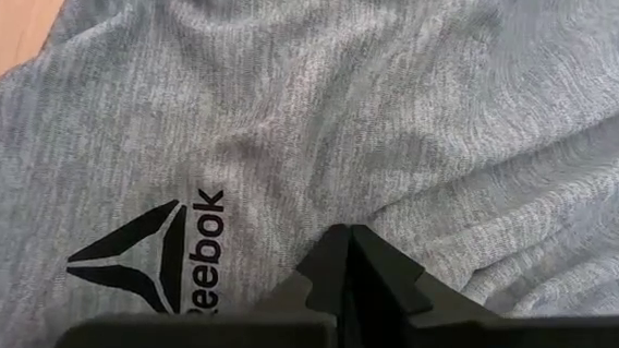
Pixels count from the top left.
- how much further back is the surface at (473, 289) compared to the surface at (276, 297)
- In this image, the surface at (473, 289) is behind the surface at (276, 297) by roughly 0.045m.
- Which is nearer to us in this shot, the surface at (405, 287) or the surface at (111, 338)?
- In the depth comparison of the surface at (405, 287) and the surface at (111, 338), the closer one is the surface at (111, 338).
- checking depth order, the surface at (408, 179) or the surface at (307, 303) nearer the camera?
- Of the surface at (408, 179) and the surface at (307, 303), nearest the camera position is the surface at (307, 303).
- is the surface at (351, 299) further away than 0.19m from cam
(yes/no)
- no
